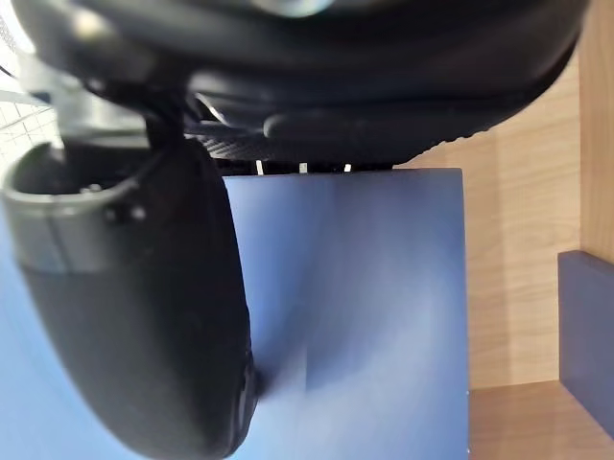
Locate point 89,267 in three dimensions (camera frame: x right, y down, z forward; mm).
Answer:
(-33, 5, 43)

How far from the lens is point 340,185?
0.10m

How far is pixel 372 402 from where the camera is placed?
0.315 ft

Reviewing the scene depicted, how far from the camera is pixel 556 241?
54.8 cm

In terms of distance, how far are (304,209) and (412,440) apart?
0.279 feet

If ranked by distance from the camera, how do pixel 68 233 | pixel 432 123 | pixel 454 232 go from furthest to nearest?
1. pixel 454 232
2. pixel 432 123
3. pixel 68 233

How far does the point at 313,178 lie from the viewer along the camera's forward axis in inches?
3.85

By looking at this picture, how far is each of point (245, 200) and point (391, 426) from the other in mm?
91

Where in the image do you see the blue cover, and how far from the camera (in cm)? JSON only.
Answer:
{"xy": [365, 317], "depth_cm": 9.7}

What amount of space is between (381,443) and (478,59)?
0.11 m

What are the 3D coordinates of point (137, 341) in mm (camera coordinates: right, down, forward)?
(-29, 18, 49)

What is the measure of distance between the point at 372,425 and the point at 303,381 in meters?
0.03

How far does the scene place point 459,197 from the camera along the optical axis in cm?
9.4

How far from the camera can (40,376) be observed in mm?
128

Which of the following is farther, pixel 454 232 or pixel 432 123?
pixel 454 232

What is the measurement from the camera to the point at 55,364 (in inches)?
4.94

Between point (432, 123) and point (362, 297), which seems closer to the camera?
point (432, 123)

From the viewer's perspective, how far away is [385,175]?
0.308 ft
